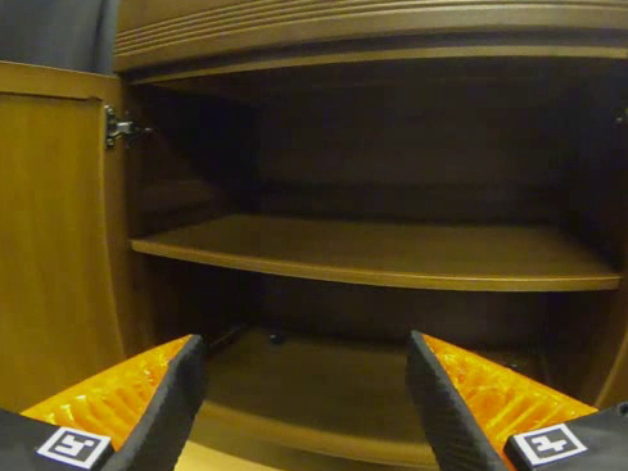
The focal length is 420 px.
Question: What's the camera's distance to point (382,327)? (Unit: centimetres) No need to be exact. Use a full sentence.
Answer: Point (382,327) appears at a camera distance of 81 centimetres.

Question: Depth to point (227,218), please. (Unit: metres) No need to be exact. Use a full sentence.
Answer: The z-distance from the camera to point (227,218) is 0.66 metres.

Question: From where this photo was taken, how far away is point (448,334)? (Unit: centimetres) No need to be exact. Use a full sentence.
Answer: Looking through the camera, point (448,334) is about 77 centimetres away.

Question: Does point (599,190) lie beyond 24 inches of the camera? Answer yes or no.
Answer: no

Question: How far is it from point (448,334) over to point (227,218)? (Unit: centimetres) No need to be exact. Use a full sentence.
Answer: The Euclidean distance from point (448,334) to point (227,218) measures 49 centimetres.

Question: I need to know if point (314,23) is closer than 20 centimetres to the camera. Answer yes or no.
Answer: no

